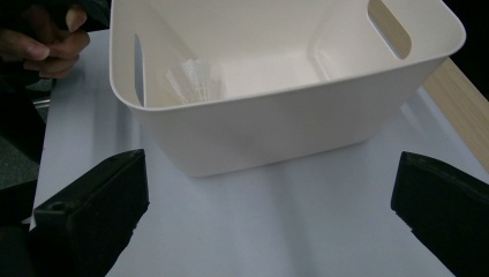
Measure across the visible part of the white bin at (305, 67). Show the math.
Real size ≈ 22.9 cm
Edges: (113, 88), (416, 88)
Apparent size = 416 − 113 = 303 px
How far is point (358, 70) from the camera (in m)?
0.311
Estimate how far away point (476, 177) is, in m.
0.281
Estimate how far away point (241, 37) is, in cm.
34.0
